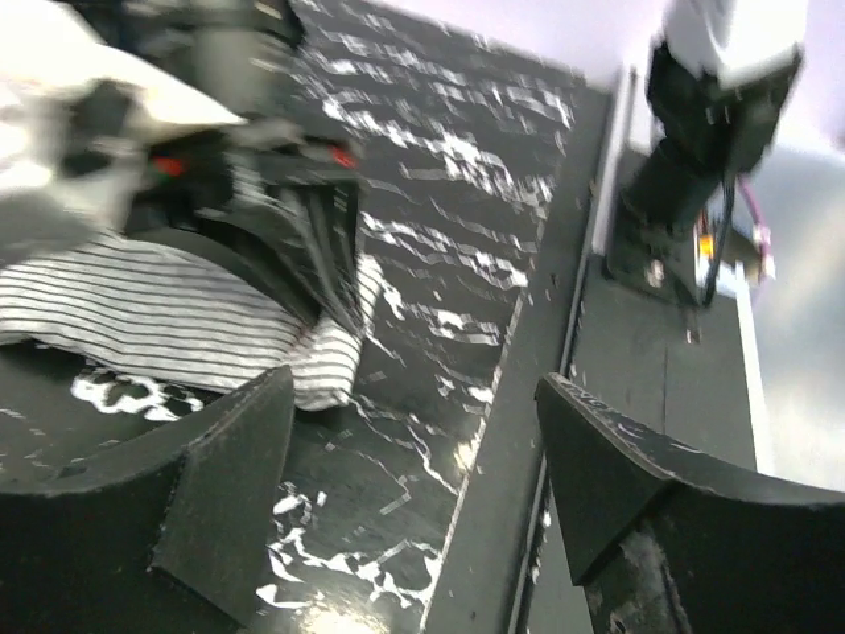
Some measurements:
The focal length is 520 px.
Should the jaws be shifted right to match up with the cloth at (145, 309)? (Y/N)

N

what's the forward distance to the cloth from the fingertips along the tool axis
(in inches)

4.4

